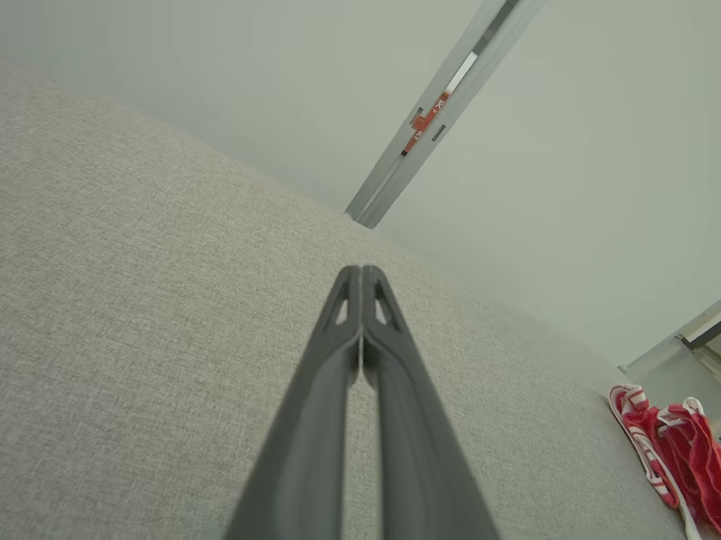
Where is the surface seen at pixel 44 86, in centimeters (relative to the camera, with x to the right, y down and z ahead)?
(-30.1, -17.5, 32.2)

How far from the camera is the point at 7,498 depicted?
0.423 feet

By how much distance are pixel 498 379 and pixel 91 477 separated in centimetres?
33.1

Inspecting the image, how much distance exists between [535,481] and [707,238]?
3.140ft

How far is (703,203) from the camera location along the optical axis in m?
0.827

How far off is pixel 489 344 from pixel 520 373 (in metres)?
0.044

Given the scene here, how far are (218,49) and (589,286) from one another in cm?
100.4

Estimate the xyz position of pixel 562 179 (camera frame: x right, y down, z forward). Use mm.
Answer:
(429, -193, 777)

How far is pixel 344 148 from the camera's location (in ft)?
2.369

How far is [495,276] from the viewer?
92.3cm

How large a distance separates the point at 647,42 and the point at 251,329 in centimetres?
83.3

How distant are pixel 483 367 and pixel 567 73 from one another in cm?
59.9

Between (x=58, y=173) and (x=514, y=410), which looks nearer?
(x=58, y=173)

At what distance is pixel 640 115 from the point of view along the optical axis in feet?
2.314

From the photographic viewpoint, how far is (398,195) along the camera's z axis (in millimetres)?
782

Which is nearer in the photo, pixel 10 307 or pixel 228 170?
pixel 10 307

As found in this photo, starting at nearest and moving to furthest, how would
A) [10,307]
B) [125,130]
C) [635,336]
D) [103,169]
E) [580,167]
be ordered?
[10,307] < [103,169] < [125,130] < [580,167] < [635,336]

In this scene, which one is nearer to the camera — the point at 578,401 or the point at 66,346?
the point at 66,346

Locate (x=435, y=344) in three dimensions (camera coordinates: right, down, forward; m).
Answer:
(0.070, 0.069, 0.347)

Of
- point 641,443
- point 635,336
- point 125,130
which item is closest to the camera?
point 125,130

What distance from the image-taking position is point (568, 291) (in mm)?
963

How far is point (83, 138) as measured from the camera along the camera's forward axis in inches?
11.52

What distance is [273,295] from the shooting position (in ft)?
0.903
